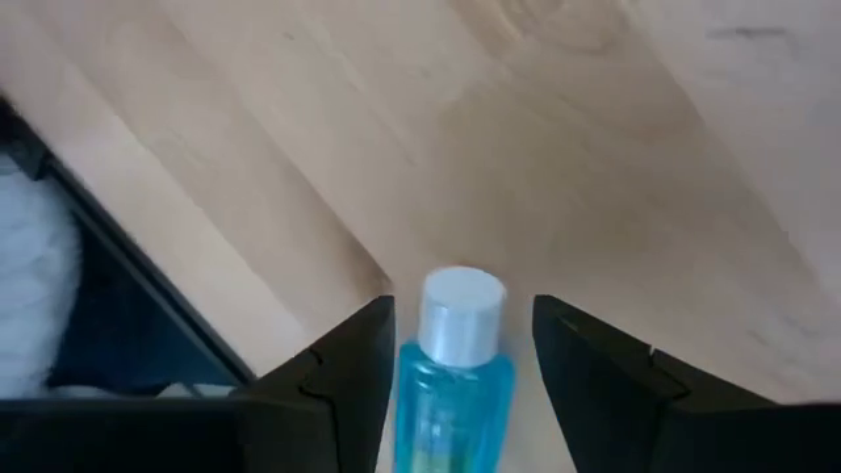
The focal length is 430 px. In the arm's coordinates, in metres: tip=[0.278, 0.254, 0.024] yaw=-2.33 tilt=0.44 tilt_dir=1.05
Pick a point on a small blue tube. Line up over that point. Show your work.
Small blue tube: at (450, 355)
Where the gripper would land: (463, 310)
Error right in the picture ≈ -0.002 m
Error up in the picture ≈ -0.011 m
Picture right, in the arm's axes = (cos(yaw), sin(yaw)) = (cos(-2.33), sin(-2.33)) = (-0.688, -0.725)
Picture up, in the arm's axes = (-sin(yaw), cos(yaw)) = (0.725, -0.688)
Move = error right · picture right + error up · picture up = -0.002 · (-0.688, -0.725) + (-0.011) · (0.725, -0.688) = (-0.007, 0.009) m
New position = tip + move = (0.278, 0.254) + (-0.007, 0.009) = (0.271, 0.263) m
Distance to move = √((-0.007)² + 0.009²) = 0.011 m
Lined up before moving (within 0.02 m)? 0.011 < 0.02, so yes
